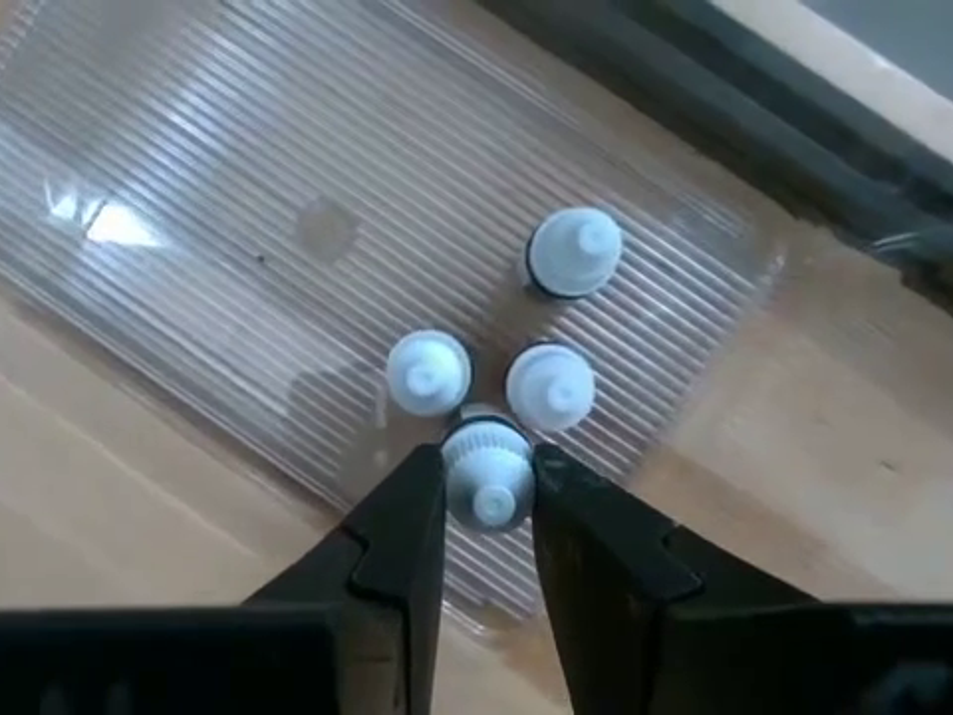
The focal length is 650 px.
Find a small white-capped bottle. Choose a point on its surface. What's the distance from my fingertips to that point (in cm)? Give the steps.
Where the fingertips would meet: pixel (487, 470), depth ≈ 10.9 cm
Small white-capped bottle: pixel (550, 384), depth ≈ 14.1 cm
Ahead = object depth - fingertip depth = 14.1 - 10.9 = 3.2 cm
Right of the fingertips ≈ 1.7 cm
Down from the fingertips ≈ -1.3 cm
Straight-line distance = √(ahead² + right² + down²) = √(3.2² + 1.7² + (-1.3)²) = 3.8 cm
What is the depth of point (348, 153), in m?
0.17
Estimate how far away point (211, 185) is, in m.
0.17
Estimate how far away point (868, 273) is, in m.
0.16
